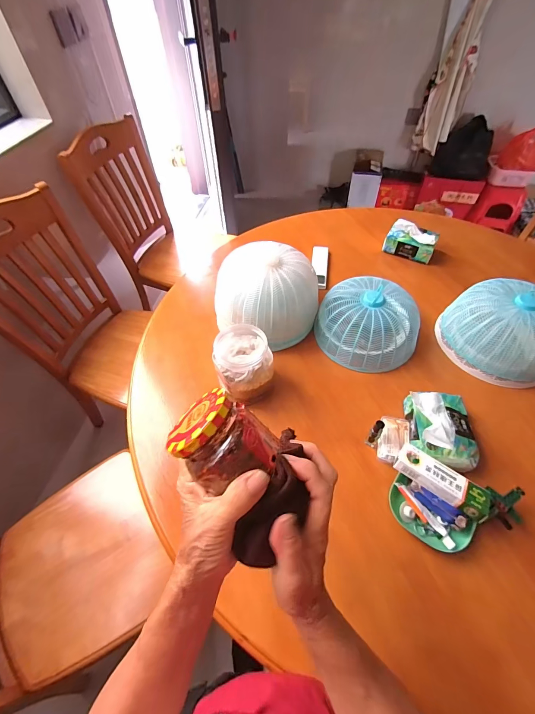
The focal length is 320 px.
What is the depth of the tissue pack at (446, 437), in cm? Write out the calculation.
Edges: (457, 395), (457, 471)
Real size across the line of sight ≈ 14.0 cm
Size in pixels = 471 − 395 = 76 px
Depth = focal length × real size ÷ size in pixels = 320 × 14.0 ÷ 76 = 58.9 cm
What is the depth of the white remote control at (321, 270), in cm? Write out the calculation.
Edges: (321, 246), (318, 288)
Real size across the line of sight ≈ 12.1 cm
Size in pixels = √((321 − 318)² + (288 − 246)²) = 42 px
Depth = focal length × real size ÷ size in pixels = 320 × 12.1 ÷ 42 = 92.2 cm
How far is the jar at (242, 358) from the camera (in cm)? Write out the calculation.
Edges: (243, 324), (243, 402)
Real size across the line of sight ≈ 15.6 cm
Size in pixels = 402 − 324 = 78 px
Depth = focal length × real size ÷ size in pixels = 320 × 15.6 ÷ 78 = 64.0 cm
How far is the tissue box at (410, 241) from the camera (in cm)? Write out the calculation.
Edges: (387, 234), (434, 250)
Real size across the line of sight ≈ 14.6 cm
Size in pixels = √((434 − 387)² + (250 − 234)²) = 50 px
Depth = focal length × real size ÷ size in pixels = 320 × 14.6 ÷ 50 = 93.4 cm
